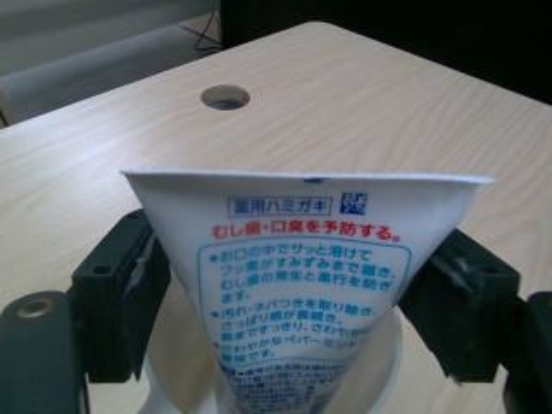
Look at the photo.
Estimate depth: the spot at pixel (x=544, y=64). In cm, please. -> 70.1
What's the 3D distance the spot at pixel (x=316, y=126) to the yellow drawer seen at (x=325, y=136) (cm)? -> yellow drawer not found
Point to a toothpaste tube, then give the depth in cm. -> (x=307, y=278), 6.6 centimetres
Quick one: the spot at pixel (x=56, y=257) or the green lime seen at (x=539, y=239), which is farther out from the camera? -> not in frame
